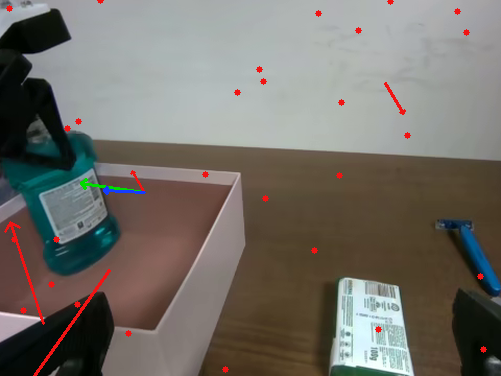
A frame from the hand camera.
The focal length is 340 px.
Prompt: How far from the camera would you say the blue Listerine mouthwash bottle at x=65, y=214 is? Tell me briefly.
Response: It's about 0.326 m away.

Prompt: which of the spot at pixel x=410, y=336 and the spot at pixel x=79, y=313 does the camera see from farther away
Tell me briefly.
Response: the spot at pixel x=410, y=336

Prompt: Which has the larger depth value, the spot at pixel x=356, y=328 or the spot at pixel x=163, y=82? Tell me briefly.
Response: The spot at pixel x=163, y=82.

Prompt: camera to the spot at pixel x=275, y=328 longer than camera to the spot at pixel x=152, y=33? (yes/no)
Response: No

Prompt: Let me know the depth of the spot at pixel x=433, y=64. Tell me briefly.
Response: Maybe 0.520 m.

